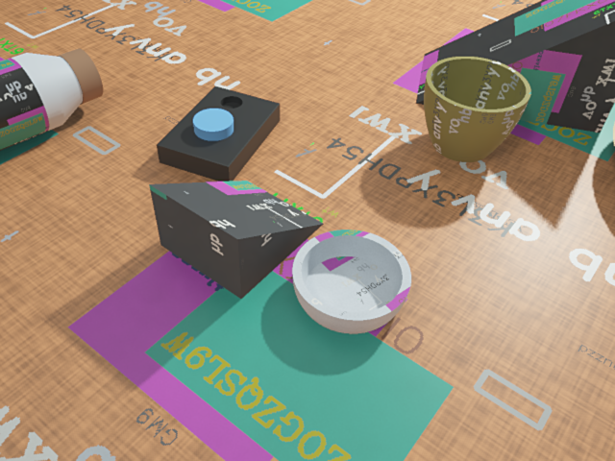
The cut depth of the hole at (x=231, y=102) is 0.4 centimetres.
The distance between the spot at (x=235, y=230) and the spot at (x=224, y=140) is 9.6 centimetres.
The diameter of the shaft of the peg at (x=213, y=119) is 2.2 centimetres.
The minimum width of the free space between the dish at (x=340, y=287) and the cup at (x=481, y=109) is 8.5 centimetres.
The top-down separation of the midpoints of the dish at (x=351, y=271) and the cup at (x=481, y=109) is 13.8 centimetres.
